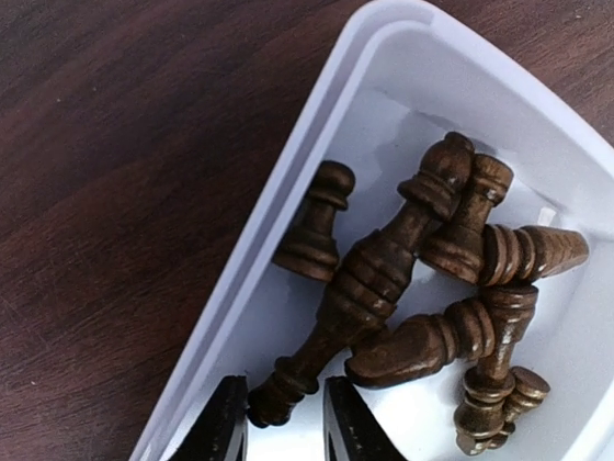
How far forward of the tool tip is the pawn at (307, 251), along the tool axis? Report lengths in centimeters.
1.1 cm
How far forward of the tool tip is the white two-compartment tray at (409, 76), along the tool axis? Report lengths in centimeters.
1.7 cm
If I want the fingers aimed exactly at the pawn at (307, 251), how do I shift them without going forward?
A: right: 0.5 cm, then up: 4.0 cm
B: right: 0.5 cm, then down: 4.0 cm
A
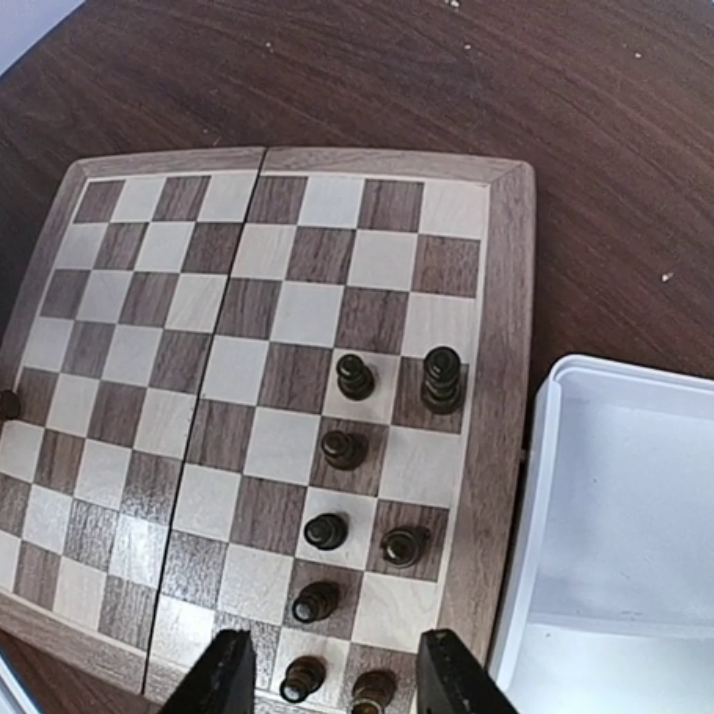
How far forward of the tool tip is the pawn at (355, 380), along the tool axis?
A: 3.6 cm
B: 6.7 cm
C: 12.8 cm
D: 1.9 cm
C
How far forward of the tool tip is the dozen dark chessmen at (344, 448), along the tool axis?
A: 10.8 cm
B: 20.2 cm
A
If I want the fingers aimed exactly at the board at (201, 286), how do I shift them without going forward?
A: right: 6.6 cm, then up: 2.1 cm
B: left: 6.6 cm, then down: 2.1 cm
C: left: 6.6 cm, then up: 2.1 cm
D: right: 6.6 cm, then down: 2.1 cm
C
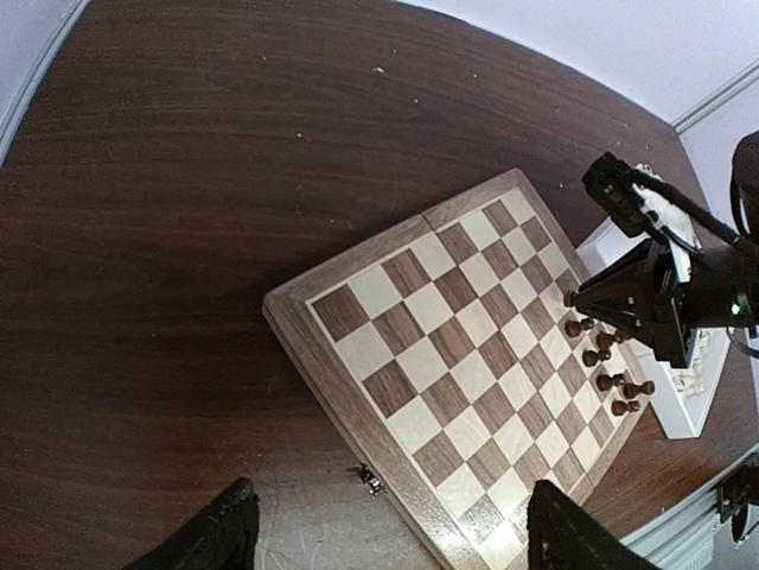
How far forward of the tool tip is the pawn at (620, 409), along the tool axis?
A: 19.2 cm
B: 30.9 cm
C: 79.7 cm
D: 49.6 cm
A
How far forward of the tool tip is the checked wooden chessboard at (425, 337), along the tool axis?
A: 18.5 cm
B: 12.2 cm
A
